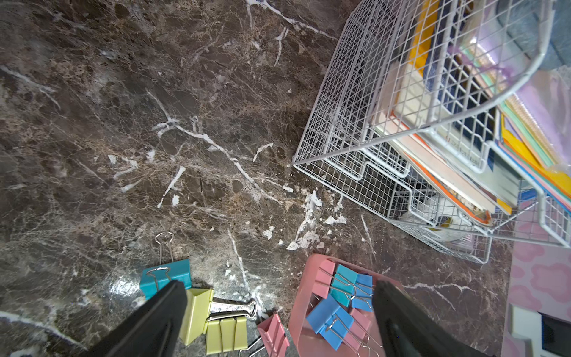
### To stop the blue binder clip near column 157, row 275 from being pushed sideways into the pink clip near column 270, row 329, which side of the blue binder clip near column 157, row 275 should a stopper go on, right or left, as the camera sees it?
right

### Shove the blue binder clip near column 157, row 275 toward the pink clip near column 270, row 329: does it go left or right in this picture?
right

